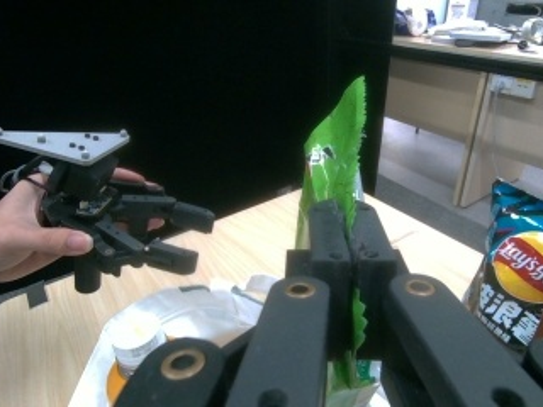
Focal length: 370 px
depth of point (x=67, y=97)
Estimated at 113.1cm.
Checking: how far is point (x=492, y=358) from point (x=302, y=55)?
Best guess: 152.7cm.
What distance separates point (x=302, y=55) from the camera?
It's roughly 144.8cm from the lens.
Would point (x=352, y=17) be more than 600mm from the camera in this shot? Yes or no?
Yes
